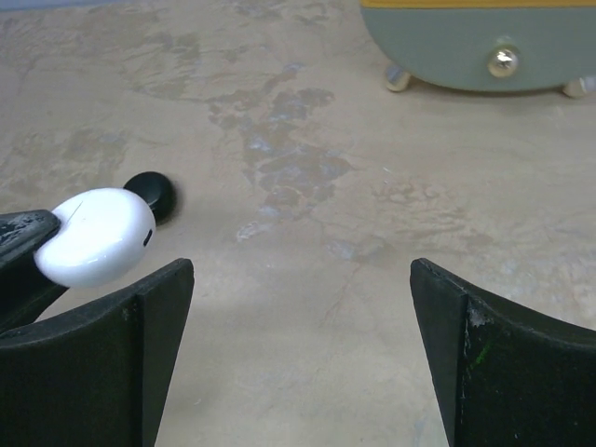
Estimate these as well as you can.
How about the white earbud at <106, 232>, does it exceed 8 cm across? (yes/no) No
